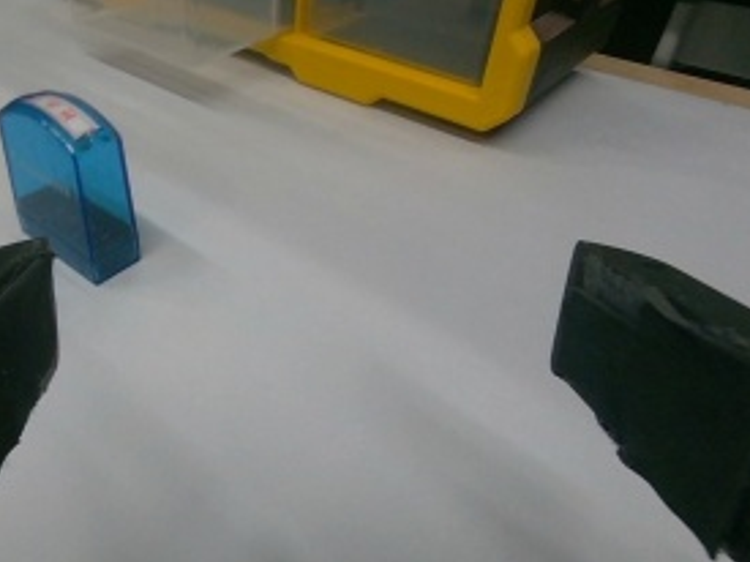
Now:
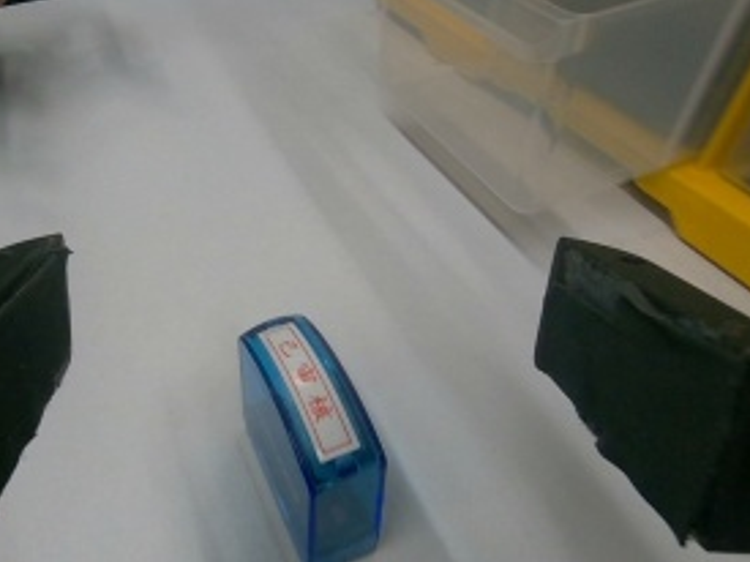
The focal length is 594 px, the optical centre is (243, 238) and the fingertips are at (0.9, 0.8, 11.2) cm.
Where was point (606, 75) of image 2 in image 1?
out of view
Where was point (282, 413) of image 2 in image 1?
[42, 126]
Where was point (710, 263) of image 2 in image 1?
[323, 92]
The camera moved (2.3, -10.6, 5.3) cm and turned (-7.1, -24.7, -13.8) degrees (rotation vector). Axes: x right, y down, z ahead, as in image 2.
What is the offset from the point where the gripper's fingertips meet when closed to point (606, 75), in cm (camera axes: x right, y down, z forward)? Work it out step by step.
In image 1: out of view, so can't triangulate
Depth by eye ≈ 19.1 cm
Right of the camera = (x − centre x) × depth / focal length = (606 − 243) × 19.1 / 594 = 11.7 cm
Down from the camera = (y − centre y) × depth / focal length = (75 − 238) × 19.1 / 594 = -5.2 cm
Offset = (right, down, depth) − fingertips = (11.7, -5.2, 19.1) − (0.9, 0.8, 11.2) = (10.8, -6.0, 7.9) cm
Between the fingers? no
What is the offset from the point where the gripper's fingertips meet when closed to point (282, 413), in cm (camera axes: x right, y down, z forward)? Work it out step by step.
In image 1: (42, 126)
Lens distortion: small
Without the rotation = (42, 126) rotated by (7.1, 24.7, 13.8) degrees = (342, 39)
Parallax in y = 39 − 413 = -374 px
Pixels from centre = 39 − 238 = -199 px
Depth = (focal length × move down − pixels from centre × move ahead) / parallax = (594 × (-10.6) − (-199) × 5.3) / (-374) = (-6296.4 − (-1054.7)) / (-374) = -5241.7 / (-374) = 14.0 cm
Right of the camera = (x − centre x) × depth / focal length = (282 − 243) × 14.0 / 594 = 0.9 cm
Down from the camera = (y − centre y) × depth / focal length = (413 − 238) × 14.0 / 594 = 4.1 cm
Offset = (right, down, depth) − fingertips = (0.9, 4.1, 14.0) − (0.9, 0.8, 11.2) = (0.0, 3.3, 2.8) cm
Between the fingers? no
